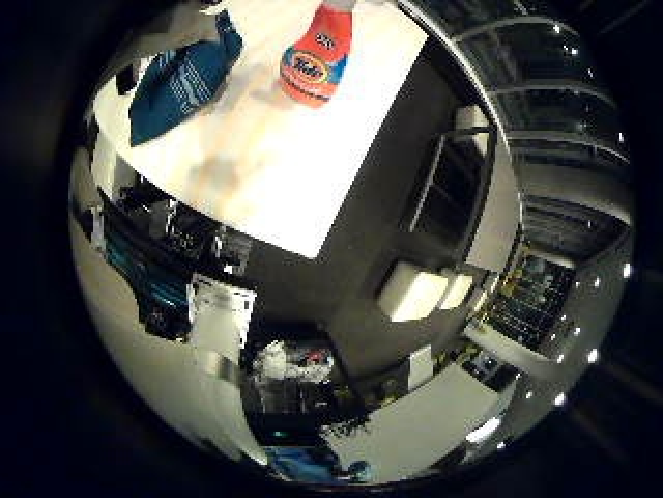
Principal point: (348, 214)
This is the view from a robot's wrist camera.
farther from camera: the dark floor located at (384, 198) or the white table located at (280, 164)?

The dark floor

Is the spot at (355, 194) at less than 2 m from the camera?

Yes

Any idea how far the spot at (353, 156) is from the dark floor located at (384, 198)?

0.917 m

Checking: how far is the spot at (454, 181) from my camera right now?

1.559 m

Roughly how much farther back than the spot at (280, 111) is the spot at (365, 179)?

0.863 m

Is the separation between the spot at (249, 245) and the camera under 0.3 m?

No

